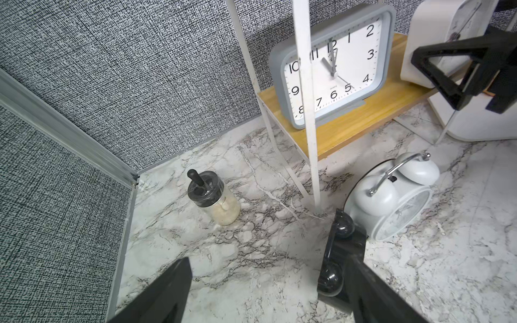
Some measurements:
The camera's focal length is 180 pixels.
Q1. How far must I push the gripper forward so the fingertips line up with the glossy black twin-bell clock @ (339,245)?
A1. 88 millimeters

Q2. how far is the glossy black twin-bell clock @ (339,245) off the gripper centerline, left or right?
A2. right: 89 millimeters

